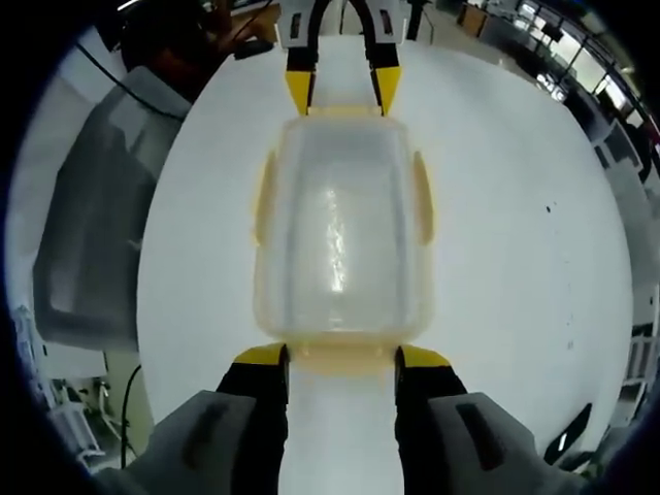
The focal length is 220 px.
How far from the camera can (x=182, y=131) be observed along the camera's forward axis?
0.258 m

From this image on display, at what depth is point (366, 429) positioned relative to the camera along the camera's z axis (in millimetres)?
156

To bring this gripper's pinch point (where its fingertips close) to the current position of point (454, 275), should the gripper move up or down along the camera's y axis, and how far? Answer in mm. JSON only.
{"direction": "up", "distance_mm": 31}

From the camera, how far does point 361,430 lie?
156 mm

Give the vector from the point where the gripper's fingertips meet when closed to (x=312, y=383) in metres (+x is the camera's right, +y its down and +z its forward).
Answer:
(-0.034, 0.063, 0.042)

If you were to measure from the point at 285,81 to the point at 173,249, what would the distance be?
30.5 centimetres

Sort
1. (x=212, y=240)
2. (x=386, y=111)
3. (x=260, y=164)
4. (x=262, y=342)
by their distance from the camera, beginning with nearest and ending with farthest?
(x=386, y=111)
(x=262, y=342)
(x=212, y=240)
(x=260, y=164)

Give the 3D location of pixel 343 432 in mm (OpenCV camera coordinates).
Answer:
(5, 174, 155)

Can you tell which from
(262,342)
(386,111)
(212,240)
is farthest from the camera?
(212,240)

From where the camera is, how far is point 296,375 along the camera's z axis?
17.2 cm

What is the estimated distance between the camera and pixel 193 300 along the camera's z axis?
0.190 metres

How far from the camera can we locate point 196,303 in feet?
0.620

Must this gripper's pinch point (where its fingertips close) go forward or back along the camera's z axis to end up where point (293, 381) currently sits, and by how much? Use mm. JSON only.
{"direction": "forward", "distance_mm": 43}

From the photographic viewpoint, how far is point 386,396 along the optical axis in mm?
165

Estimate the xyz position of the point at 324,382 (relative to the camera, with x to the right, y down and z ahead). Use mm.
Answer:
(-13, 117, 170)

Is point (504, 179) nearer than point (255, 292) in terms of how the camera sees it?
No

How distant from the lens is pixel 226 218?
0.212 m

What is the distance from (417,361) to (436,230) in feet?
0.498

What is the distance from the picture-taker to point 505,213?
0.207 meters

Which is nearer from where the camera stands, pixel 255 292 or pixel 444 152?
pixel 255 292

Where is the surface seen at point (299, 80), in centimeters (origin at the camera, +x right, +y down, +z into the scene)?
(-3.1, -13.5, 13.3)

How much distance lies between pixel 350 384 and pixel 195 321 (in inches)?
6.56

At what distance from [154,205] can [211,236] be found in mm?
134

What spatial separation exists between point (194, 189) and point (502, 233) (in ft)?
1.234

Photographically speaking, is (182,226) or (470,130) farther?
(470,130)

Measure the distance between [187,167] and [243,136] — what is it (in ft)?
0.303

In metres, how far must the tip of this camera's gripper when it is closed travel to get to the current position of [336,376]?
0.073
